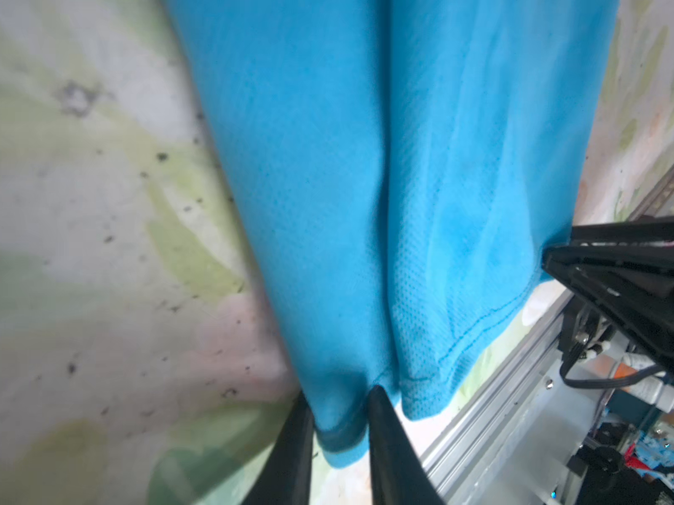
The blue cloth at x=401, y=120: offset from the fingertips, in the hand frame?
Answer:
0.6 inches right, then 3.2 inches up, then 0.5 inches forward
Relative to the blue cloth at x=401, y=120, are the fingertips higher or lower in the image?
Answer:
lower
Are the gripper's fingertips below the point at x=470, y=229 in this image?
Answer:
yes
